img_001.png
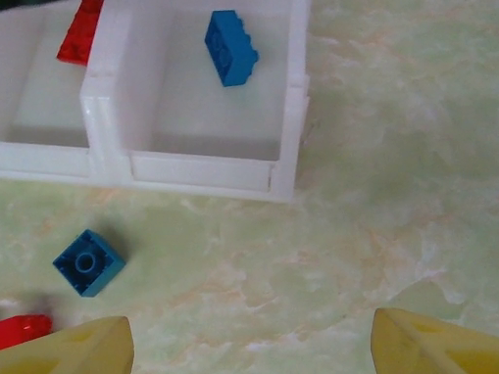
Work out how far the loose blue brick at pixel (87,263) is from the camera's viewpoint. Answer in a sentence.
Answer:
From the viewpoint of this photo, the loose blue brick at pixel (87,263) is 10.1 inches away.
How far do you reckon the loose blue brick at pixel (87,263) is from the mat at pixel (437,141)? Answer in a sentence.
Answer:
A string stretched from the loose blue brick at pixel (87,263) to the mat at pixel (437,141) would measure 10.5 inches.
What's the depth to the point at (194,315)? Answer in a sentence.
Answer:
Relative to the camera, the point at (194,315) sits at a depth of 10.1 inches.
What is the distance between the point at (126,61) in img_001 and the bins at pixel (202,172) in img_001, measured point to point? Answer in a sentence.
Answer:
The Euclidean distance from the point at (126,61) in img_001 to the bins at pixel (202,172) in img_001 measures 3.4 inches.
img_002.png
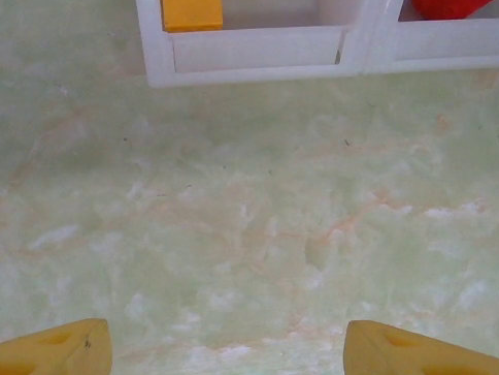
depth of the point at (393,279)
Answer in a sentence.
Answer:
In camera coordinates, the point at (393,279) has a depth of 10.1 inches.
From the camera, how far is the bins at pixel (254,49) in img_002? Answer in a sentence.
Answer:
The bins at pixel (254,49) in img_002 sits 8.4 inches from the camera.
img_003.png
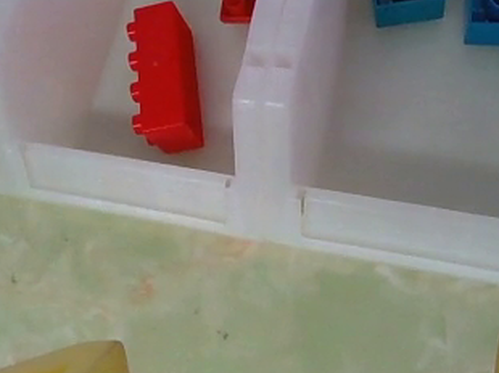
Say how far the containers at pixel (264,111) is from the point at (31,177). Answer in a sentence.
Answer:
The point at (31,177) lies at a distance from the containers at pixel (264,111) of about 4.6 inches.
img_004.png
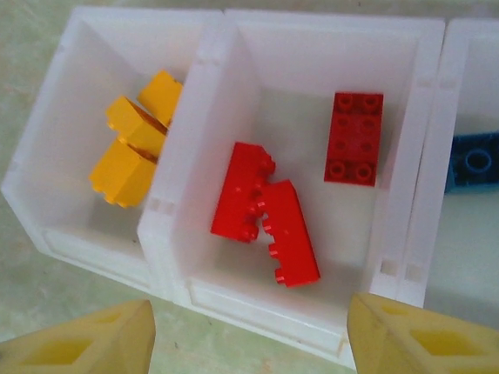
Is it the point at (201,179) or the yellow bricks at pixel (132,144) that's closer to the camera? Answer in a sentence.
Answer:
For the point at (201,179) versus the yellow bricks at pixel (132,144), closer to the camera is the point at (201,179).
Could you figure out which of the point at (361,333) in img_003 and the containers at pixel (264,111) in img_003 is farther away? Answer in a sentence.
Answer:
Of the two, the point at (361,333) in img_003 and the containers at pixel (264,111) in img_003, the farther is the point at (361,333) in img_003.
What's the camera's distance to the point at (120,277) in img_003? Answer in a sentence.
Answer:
The camera sees the point at (120,277) in img_003 at a depth of 11.7 inches.
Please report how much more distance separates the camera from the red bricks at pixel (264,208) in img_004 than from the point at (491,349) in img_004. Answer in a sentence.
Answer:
The extra depth of the red bricks at pixel (264,208) in img_004 over the point at (491,349) in img_004 is 6.1 inches.
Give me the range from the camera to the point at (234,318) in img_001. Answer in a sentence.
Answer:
Measured from the camera, the point at (234,318) in img_001 is 10.1 inches away.
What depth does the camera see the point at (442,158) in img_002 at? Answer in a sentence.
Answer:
The point at (442,158) in img_002 sits 10.6 inches from the camera.
